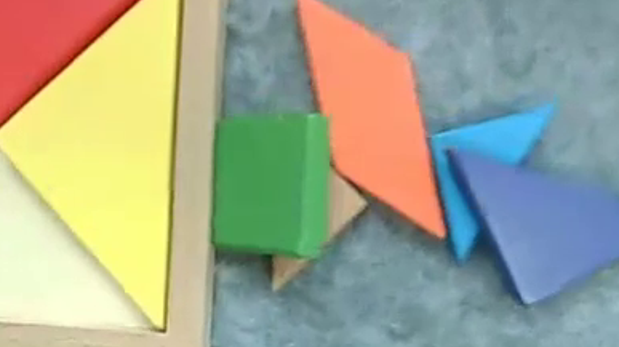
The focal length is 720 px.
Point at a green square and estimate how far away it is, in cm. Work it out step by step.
Pixel: (274, 181)
Edges: (271, 252), (274, 113)
Apparent span = √((274 − 271)² + (252 − 113)²) = 139 px
Actual span ≈ 3.6 cm
Distance from the camera = focal length × actual span / apparent span = 720 × 3.6 / 139 = 18.6 cm
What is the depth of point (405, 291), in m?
0.205
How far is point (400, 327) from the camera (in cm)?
20.5
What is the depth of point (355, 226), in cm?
20.5
